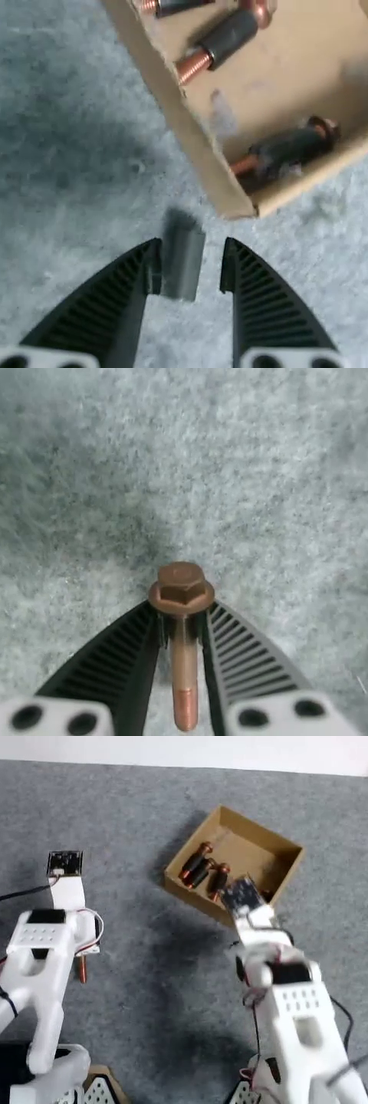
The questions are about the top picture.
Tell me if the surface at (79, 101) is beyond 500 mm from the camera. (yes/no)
no

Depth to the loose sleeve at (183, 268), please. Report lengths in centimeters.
It's roughly 16.9 cm from the lens.

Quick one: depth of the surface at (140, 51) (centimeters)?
Its depth is about 16.9 cm.

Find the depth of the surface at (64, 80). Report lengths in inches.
It's about 7.1 in away.

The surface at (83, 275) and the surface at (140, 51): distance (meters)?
Best guess: 0.113 m.

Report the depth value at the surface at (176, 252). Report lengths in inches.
Roughly 6.8 in.

